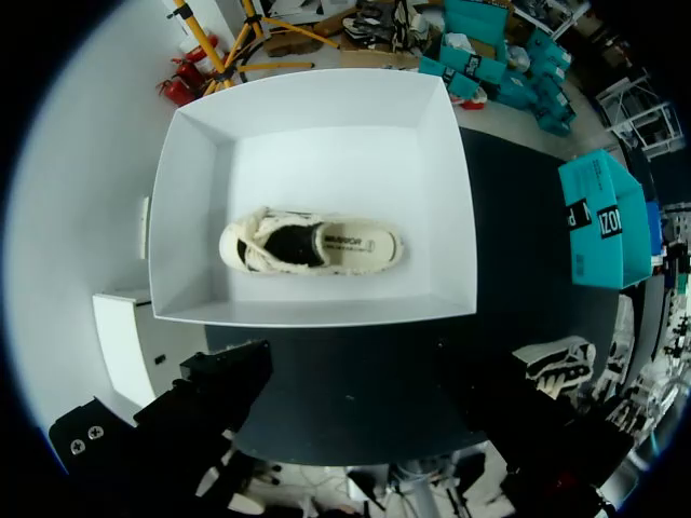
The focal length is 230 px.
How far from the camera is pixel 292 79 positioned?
0.213 m

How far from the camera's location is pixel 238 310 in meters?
0.272

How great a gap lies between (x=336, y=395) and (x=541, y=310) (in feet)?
1.454

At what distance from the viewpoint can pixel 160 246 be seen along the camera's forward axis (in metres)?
0.221

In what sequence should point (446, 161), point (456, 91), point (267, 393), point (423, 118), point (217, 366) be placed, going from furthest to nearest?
1. point (456, 91)
2. point (267, 393)
3. point (423, 118)
4. point (446, 161)
5. point (217, 366)

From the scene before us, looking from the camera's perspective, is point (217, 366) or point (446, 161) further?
point (446, 161)

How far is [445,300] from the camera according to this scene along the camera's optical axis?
279 mm

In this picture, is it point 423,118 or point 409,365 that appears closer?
point 423,118

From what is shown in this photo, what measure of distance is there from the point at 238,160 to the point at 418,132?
319 mm

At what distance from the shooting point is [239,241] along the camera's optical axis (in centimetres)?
29.0

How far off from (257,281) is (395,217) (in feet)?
0.786

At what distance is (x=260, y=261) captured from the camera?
0.269 meters

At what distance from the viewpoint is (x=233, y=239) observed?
28.8 cm

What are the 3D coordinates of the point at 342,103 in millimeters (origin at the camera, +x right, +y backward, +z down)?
(-14, -276, -240)

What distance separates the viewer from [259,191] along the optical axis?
340 mm

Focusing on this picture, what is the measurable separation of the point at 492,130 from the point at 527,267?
1.276 meters

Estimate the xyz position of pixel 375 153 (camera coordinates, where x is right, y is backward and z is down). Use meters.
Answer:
(0.038, -0.341, -0.182)

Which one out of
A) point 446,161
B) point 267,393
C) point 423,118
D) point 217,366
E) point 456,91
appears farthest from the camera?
point 456,91

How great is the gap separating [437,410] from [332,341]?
250mm

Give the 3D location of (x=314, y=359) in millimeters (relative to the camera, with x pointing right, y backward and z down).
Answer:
(-61, -345, 154)

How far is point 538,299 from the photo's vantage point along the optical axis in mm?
349

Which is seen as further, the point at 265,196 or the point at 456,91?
the point at 456,91

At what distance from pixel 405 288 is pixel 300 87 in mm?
333
